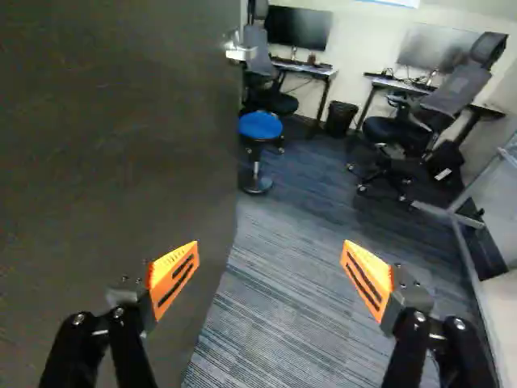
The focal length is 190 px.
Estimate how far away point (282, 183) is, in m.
1.779
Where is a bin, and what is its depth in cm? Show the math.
Pixel: (341, 117)
Edges: (327, 115), (350, 123)
Apparent size = sqrt((350 - 327)^2 + (123 - 115)^2) = 24 px
Physical size ≈ 32.1 cm
Depth = focal length * physical size / apparent size = 190 * 32.1 / 24 = 254.1 cm
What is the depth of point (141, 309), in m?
0.111
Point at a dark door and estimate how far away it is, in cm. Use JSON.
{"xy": [121, 120], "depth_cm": 24.6}
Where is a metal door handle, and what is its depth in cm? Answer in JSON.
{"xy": [239, 53], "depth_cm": 51.0}
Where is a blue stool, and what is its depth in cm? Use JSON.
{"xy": [260, 126], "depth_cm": 130.7}
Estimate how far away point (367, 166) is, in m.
2.148
